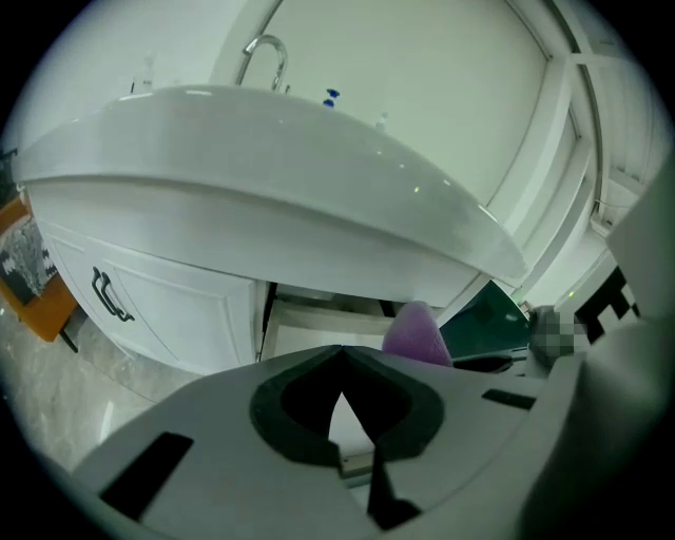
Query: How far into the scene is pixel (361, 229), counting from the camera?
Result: 0.126 metres
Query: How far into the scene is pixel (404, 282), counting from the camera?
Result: 0.177 metres
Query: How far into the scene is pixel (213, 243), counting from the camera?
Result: 0.113 metres
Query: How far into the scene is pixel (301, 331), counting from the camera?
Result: 0.256 metres
